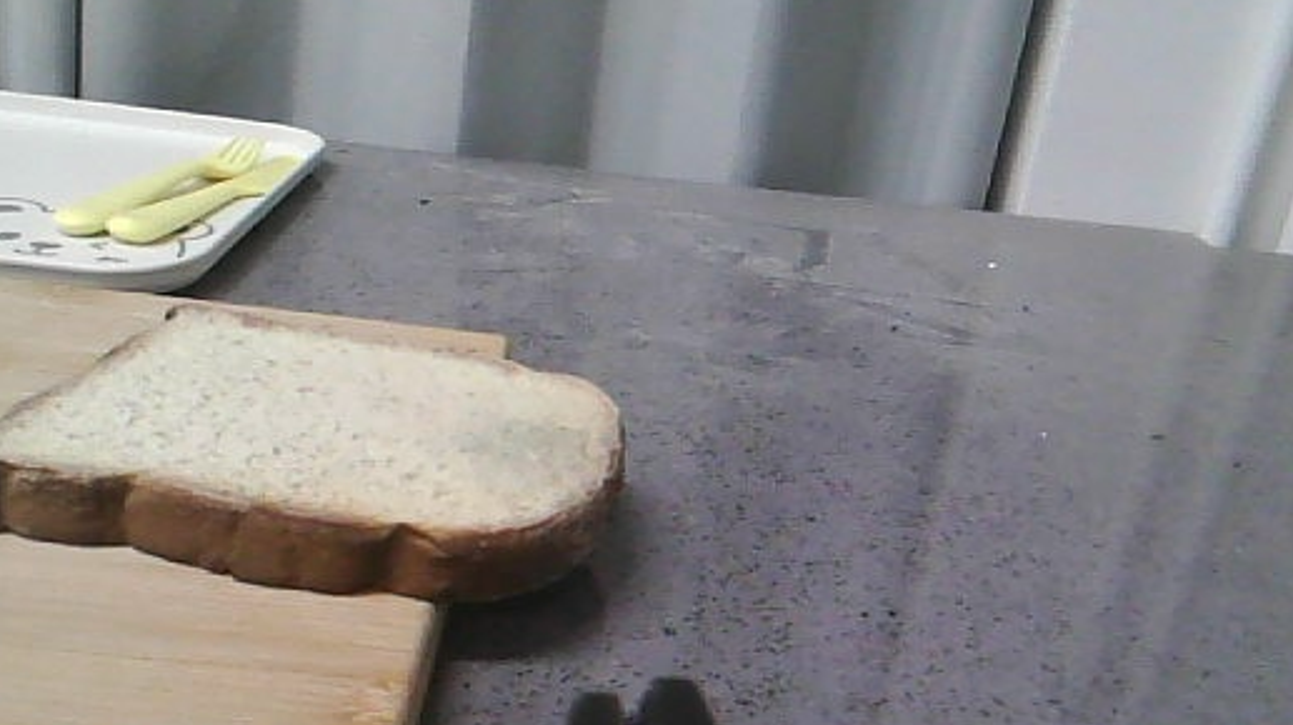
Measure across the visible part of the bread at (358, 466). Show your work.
True span ≈ 13.9 cm
Opposite edges: (15, 407), (609, 509)
Apparent span = sqrt((609 - 15)^2 + (509 - 407)^2) = 603 px
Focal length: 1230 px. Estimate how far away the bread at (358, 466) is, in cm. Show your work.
Depth = focal length * true span / apparent span = 1230 * 13.9 / 603 = 28.4 cm
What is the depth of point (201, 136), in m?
0.672
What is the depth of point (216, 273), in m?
0.492
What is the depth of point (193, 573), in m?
0.264
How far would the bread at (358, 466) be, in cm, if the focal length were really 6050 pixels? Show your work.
Depth = focal length * true span / apparent span = 6050 * 13.9 / 603 = 139.5 cm
